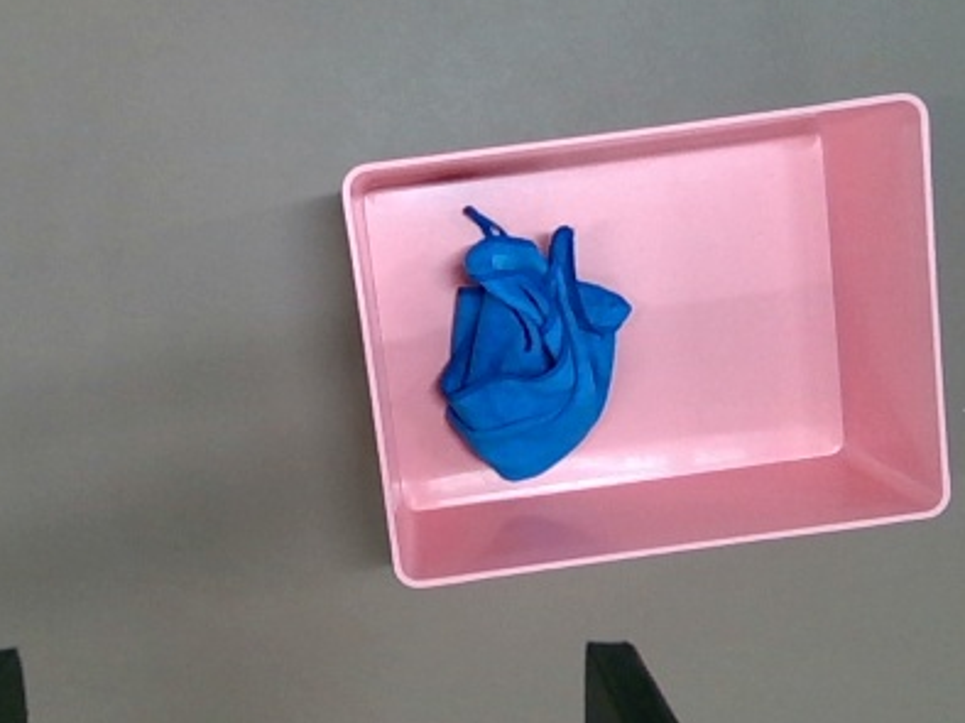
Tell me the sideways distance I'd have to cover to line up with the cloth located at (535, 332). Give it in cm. The off-center distance of the cloth located at (535, 332) from the gripper centerline is 11.6 cm right.
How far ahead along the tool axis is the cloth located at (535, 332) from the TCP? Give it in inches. In the gripper's forward direction, the gap from the tips to the cloth located at (535, 332) measures 16.3 in.
